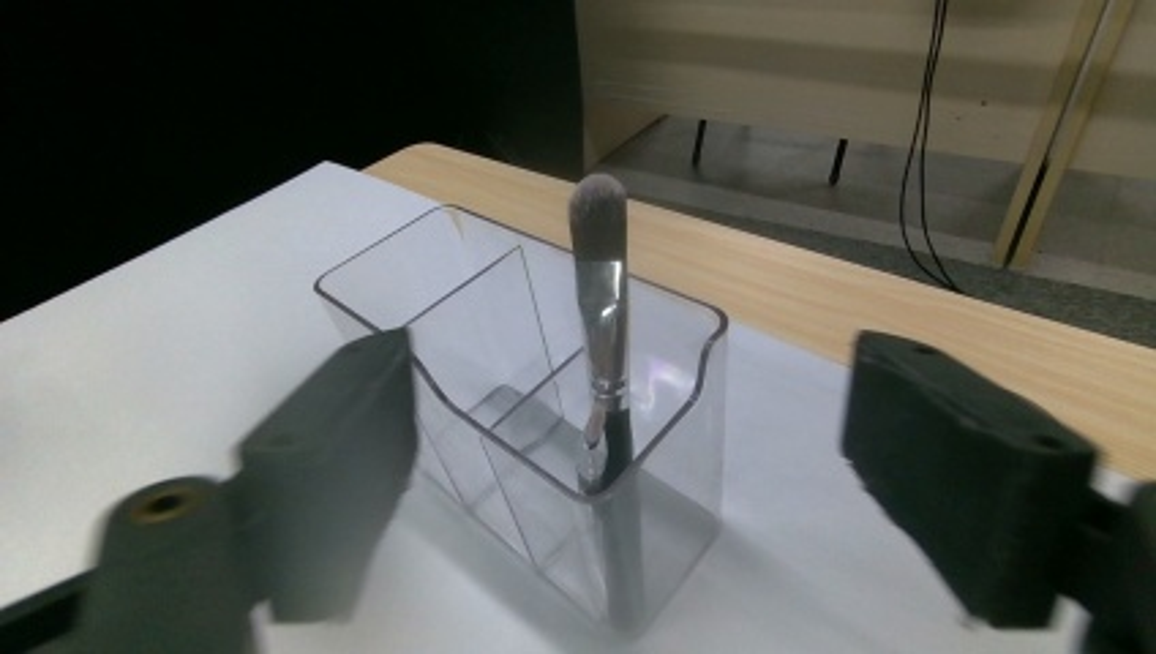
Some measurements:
the silver ferrule at (603,306) length estimate: 4.4 cm
the silver ferrule at (603,306) width, estimated: 1.3 cm
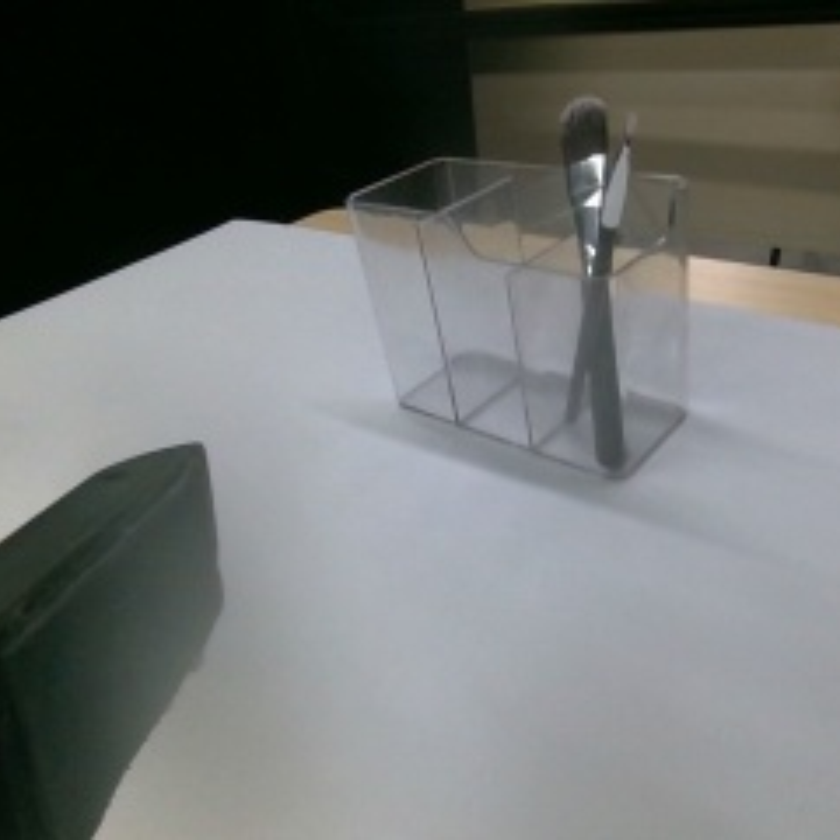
the holder at (537,351) width, estimated: 13.1 cm
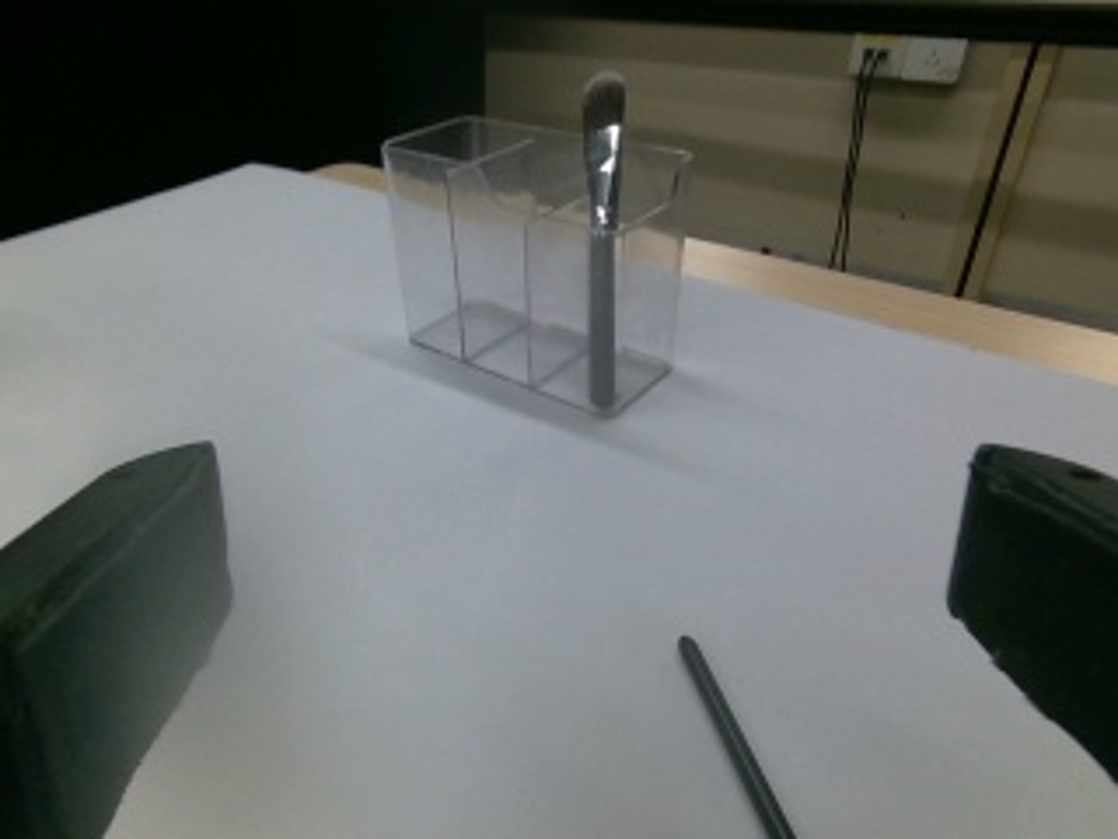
the organizer at (487,176) width, estimated: 13.0 cm
